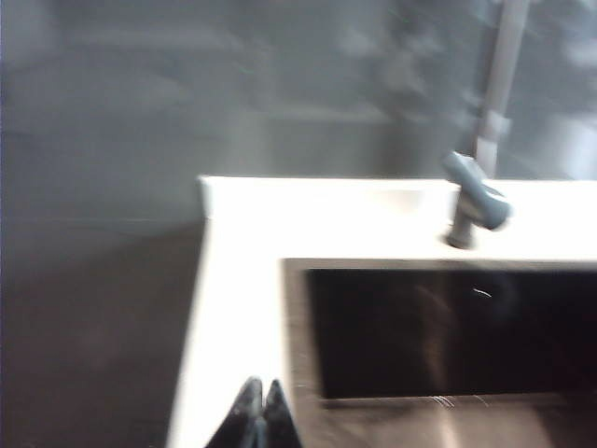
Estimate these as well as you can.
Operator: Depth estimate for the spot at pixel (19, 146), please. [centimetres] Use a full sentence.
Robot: The spot at pixel (19, 146) has a depth from the camera of 52.7 cm.
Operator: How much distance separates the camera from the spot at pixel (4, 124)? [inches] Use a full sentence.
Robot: The spot at pixel (4, 124) lies at roughly 20.2 in from the camera.
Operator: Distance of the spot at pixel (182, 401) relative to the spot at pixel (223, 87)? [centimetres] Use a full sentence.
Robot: In the real scene, the spot at pixel (223, 87) and the spot at pixel (182, 401) are separated by 36.1 cm, point to point.
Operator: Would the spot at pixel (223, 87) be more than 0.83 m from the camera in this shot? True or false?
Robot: False.
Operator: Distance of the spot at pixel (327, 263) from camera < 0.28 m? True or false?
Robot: False.
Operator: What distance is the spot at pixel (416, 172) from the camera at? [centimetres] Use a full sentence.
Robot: Looking through the camera, the spot at pixel (416, 172) is about 59.7 cm away.
